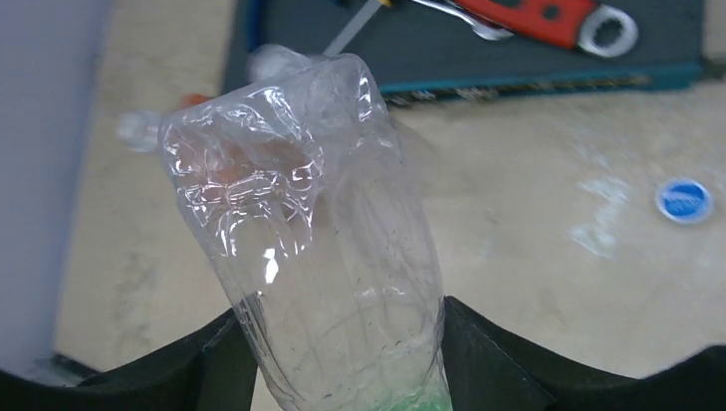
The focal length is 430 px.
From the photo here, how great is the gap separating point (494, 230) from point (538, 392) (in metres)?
0.31

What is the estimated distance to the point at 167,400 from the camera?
0.06m

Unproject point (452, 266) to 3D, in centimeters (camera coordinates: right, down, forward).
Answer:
(7.7, 5.2, 37.5)

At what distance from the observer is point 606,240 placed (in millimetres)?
318

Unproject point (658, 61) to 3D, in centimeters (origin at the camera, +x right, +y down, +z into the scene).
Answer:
(19.1, -9.3, 27.7)

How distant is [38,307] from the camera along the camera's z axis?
68.4 centimetres

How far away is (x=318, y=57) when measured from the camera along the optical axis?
42.0 cm

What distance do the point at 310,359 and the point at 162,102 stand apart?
0.59 m

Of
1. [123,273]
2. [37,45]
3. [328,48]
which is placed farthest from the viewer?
[37,45]

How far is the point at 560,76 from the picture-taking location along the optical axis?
1.012ft

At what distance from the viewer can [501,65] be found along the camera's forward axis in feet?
1.08

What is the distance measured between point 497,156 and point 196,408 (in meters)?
0.33

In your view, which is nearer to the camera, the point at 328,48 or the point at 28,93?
the point at 328,48

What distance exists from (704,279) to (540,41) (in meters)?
0.20

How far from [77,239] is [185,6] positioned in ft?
1.32

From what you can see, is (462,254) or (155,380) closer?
(155,380)

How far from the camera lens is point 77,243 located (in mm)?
680

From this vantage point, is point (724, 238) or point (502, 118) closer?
point (724, 238)

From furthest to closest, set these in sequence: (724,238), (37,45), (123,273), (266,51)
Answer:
(37,45), (123,273), (266,51), (724,238)

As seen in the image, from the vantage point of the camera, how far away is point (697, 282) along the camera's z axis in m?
0.29

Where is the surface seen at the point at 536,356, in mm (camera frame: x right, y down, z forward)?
(34, 30, 86)

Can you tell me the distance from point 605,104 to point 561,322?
16.9cm

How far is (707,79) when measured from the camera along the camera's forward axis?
0.29 m
